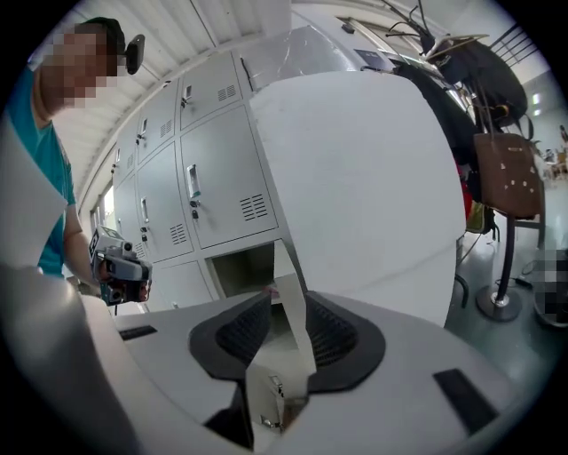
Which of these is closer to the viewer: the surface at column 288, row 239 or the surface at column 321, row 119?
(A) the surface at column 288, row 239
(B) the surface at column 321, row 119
B
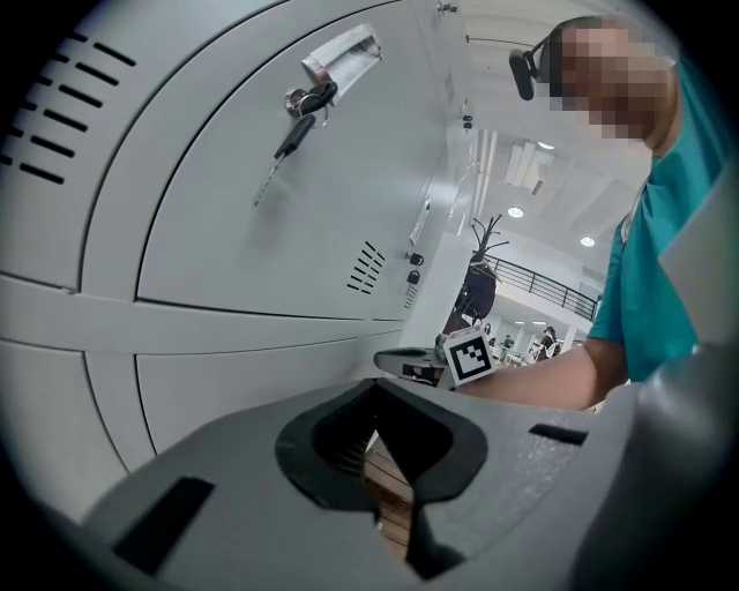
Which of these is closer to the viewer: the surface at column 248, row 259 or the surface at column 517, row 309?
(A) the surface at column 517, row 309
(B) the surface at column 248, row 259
B
